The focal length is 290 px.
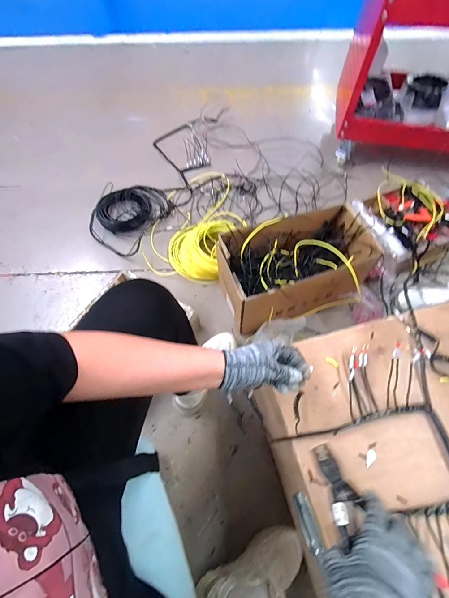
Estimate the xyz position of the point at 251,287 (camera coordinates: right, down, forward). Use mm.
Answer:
(74, -32, 803)

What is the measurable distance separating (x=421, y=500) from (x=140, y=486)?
0.457 meters

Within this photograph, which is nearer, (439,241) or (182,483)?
(182,483)

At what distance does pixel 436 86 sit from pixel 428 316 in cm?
112.4

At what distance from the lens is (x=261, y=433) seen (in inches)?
31.24

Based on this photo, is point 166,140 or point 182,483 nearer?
point 182,483

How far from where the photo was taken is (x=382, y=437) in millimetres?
509

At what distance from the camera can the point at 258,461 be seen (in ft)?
2.532

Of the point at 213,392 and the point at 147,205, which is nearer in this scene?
the point at 213,392

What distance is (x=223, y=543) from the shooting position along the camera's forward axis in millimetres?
686

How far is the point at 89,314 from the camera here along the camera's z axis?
1.516 feet

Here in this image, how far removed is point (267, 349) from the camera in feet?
1.457

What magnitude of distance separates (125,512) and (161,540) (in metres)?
0.082

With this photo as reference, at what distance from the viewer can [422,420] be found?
1.700 ft

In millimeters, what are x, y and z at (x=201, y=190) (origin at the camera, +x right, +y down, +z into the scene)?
(-90, -424, 1146)

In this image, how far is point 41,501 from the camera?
22.1 cm

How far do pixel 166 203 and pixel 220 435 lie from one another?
0.819m

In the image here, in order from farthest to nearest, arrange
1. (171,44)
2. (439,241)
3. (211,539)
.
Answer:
(171,44) → (439,241) → (211,539)

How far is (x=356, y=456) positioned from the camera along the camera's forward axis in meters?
0.494

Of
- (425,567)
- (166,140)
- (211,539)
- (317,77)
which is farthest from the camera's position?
(317,77)

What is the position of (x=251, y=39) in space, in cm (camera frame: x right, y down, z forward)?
(17.3, -165.7, 187.6)

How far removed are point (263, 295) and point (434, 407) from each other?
393mm

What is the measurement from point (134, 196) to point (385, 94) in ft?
3.338
